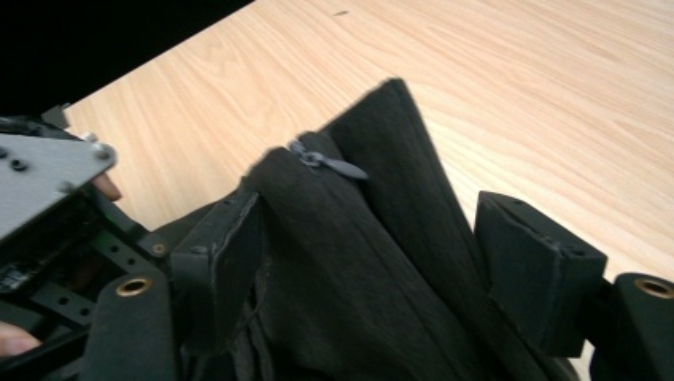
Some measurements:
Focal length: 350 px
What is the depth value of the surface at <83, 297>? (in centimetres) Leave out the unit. 16.8
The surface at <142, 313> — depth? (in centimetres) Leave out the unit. 5.6
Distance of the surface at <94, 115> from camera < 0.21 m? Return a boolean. False
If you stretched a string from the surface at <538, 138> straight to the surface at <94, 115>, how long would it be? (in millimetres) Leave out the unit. 413
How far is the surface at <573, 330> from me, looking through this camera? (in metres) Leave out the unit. 0.069
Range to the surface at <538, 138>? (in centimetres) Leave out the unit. 24.8
